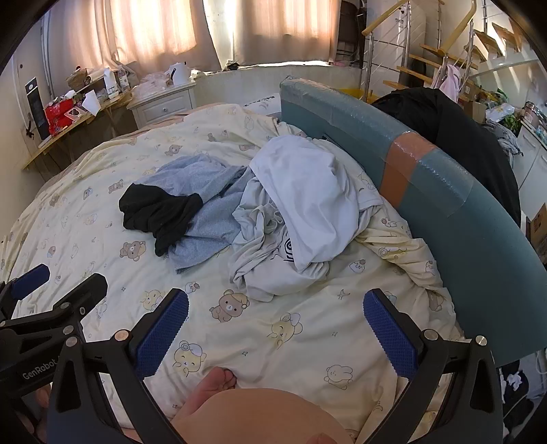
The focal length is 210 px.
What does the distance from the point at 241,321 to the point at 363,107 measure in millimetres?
471

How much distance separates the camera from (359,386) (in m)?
0.25

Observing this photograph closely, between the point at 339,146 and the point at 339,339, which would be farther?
the point at 339,146

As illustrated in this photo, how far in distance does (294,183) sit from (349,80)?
2325 mm

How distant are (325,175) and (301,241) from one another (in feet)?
0.42

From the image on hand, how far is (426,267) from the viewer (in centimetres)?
29.1

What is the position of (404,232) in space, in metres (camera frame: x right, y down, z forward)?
(0.234, 0.006, 0.328)

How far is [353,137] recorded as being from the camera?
1.281 ft

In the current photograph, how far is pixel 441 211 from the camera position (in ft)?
0.84

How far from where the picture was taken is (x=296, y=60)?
155.2cm

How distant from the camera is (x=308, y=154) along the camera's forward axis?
42.6cm

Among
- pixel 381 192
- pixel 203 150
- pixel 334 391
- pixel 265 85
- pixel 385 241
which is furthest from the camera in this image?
pixel 265 85

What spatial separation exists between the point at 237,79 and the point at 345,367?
1970 millimetres

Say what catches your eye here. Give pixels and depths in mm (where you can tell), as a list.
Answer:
- cream bear-print cover (307,341): 297 mm
- pale grey printed shirt (266,259): 381 mm
- white shirt (307,191): 382 mm
- teal padded headboard (444,205): 243 mm
- dark garment (461,129)
- black garment (160,211): 418 mm

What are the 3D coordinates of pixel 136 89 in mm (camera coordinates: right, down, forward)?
(-1004, -1031, 1053)

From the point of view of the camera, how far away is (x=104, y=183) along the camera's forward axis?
1.853ft

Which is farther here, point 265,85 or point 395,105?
point 265,85

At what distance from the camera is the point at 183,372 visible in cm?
26.9
